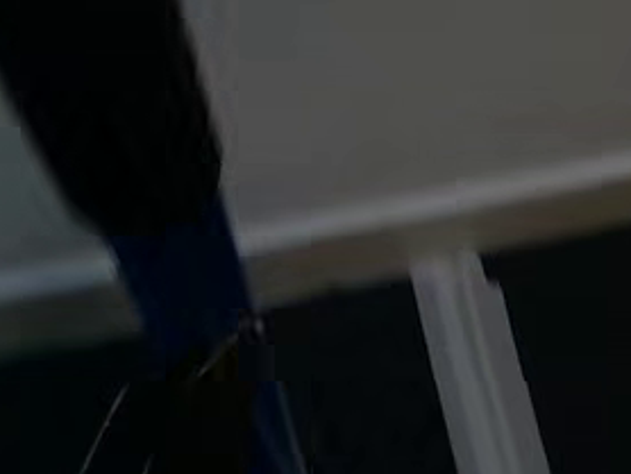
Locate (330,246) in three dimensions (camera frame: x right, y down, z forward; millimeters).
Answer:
(12, 7, 737)

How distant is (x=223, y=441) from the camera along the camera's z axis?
9.8cm

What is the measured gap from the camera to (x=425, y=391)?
738mm

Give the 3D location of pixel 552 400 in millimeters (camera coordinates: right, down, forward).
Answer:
(190, 132, 723)

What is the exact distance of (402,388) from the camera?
29.15 inches

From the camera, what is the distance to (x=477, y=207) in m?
0.731

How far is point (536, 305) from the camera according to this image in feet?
2.522

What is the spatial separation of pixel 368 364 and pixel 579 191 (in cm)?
22.6

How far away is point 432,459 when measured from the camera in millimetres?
709

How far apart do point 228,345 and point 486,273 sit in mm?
709

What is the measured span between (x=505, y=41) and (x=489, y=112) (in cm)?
7.3

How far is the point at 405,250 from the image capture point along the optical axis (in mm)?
760

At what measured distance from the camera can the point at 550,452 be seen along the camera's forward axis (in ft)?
2.302

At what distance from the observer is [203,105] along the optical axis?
11.1 cm

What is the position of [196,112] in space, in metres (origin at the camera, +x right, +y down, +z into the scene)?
(-0.014, -0.015, 0.109)
